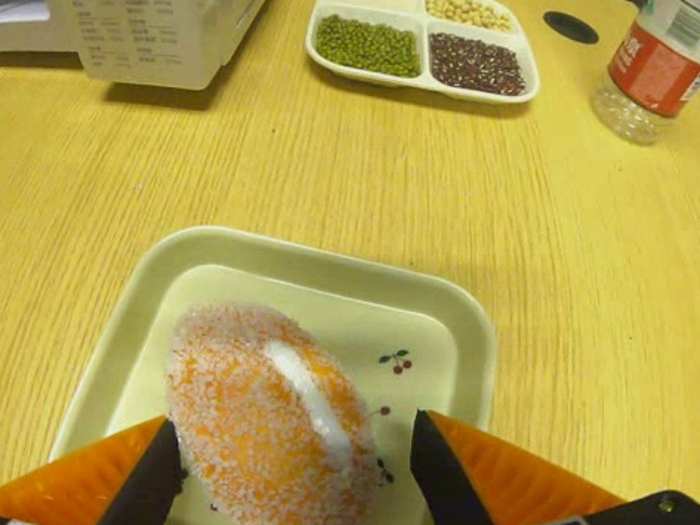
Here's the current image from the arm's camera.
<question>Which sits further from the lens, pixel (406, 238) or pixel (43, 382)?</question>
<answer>pixel (406, 238)</answer>
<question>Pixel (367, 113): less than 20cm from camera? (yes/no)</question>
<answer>no</answer>
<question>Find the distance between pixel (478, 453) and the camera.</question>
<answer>12.4cm</answer>
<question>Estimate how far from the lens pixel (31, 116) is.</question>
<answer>23.0cm</answer>
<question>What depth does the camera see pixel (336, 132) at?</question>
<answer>24.9cm</answer>
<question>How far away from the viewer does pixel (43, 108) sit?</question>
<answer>23.4cm</answer>
